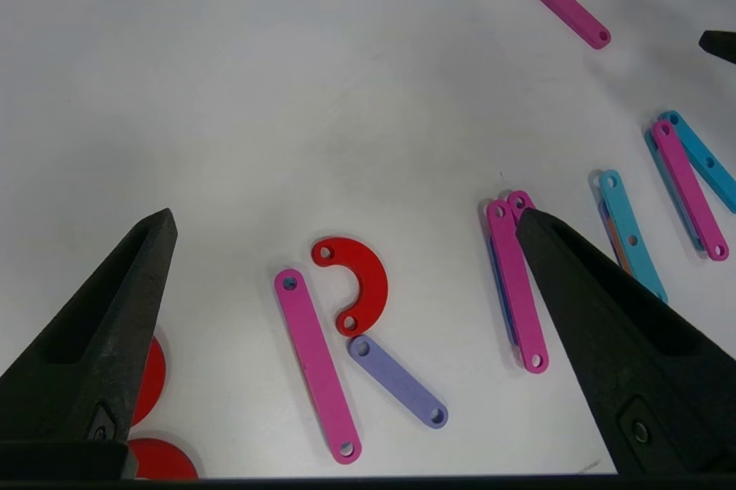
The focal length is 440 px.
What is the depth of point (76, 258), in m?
0.275
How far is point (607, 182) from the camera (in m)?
0.358
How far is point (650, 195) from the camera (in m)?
0.377
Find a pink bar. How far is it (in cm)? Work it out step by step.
Pixel: (665, 135)
Edge pixels: (658, 120), (721, 260)
Size in the image = sqrt((721 - 658)^2 + (260 - 120)^2) = 154 px
Physical size: about 12.9 cm
Distance from the camera = focal length * physical size / size in the image = 440 * 12.9 / 154 = 36.9 cm
